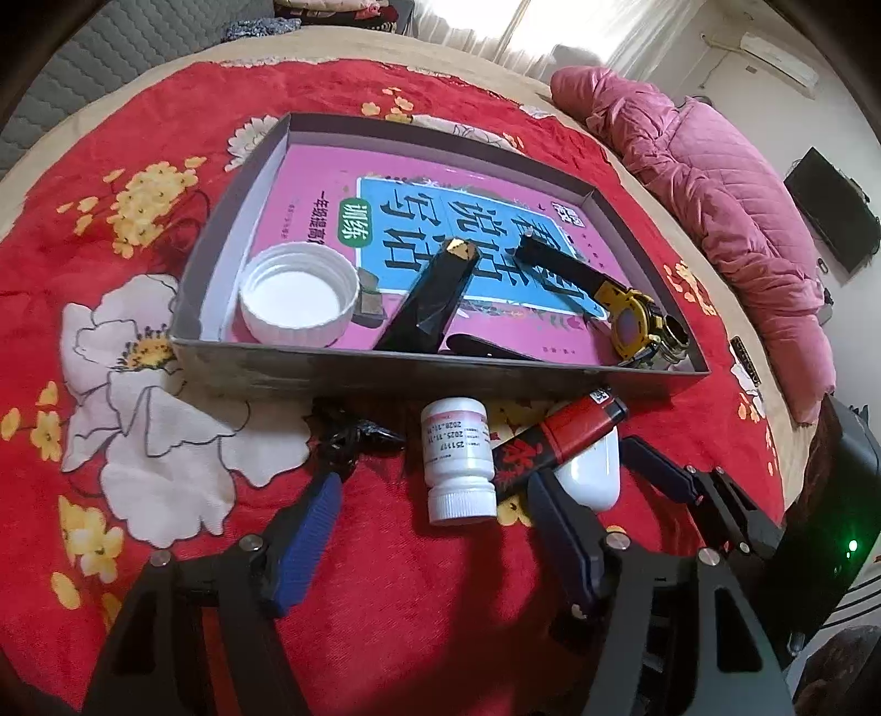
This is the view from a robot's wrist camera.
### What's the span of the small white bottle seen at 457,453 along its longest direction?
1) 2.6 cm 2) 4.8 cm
2

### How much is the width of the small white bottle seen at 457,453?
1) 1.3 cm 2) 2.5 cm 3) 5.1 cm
2

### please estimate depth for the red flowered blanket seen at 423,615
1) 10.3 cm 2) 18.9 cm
1

